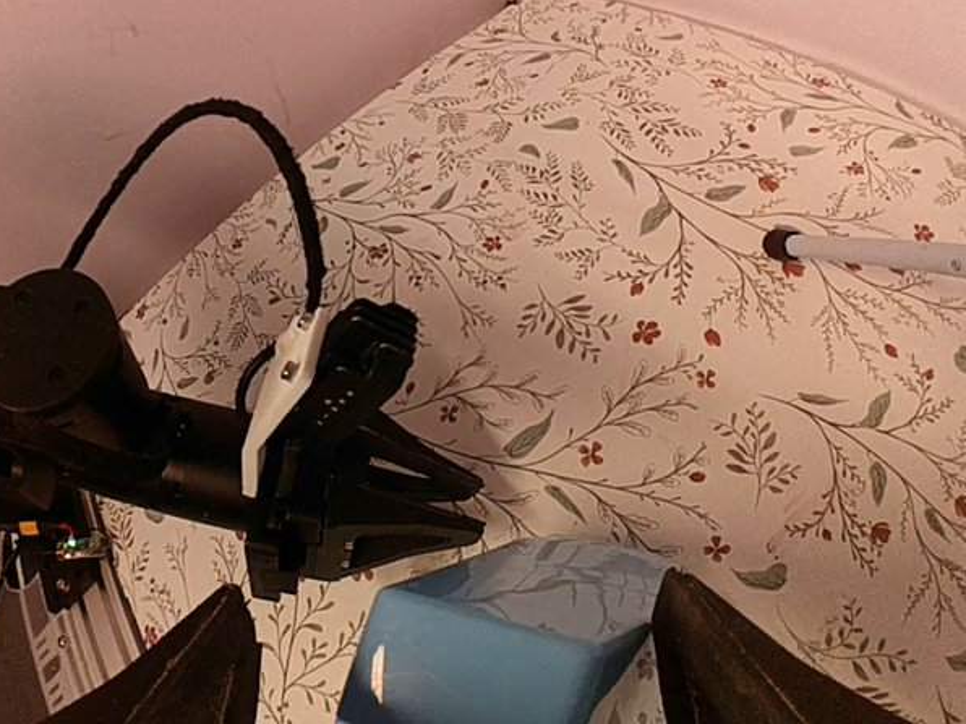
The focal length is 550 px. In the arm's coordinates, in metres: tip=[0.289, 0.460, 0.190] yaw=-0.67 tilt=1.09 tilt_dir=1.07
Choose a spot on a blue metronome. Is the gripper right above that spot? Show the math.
Blue metronome: pixel (488, 660)
Spot straight below the gripper: (456, 614)
Offset right in the image: about 0.009 m
Offset up in the image: about -0.010 m
Image right, in the arm's axes = (cos(yaw), sin(yaw)) = (cos(-0.67), sin(-0.67)) = (0.784, -0.621)
Image up, in the arm's axes = (-sin(yaw), cos(yaw)) = (0.621, 0.784)
Move = offset right * image right + offset up * image up = 0.009 * (0.784, -0.621) + (-0.010) * (0.621, 0.784) = (0.001, -0.013) m
New position = tip + move = (0.289, 0.460) + (0.001, -0.013) = (0.290, 0.447) m
Distance to move = sqrt(0.001^2 + (-0.013)^2) = 0.013 m
Lined up (within 0.02 m)? 0.013 < 0.02, so yes
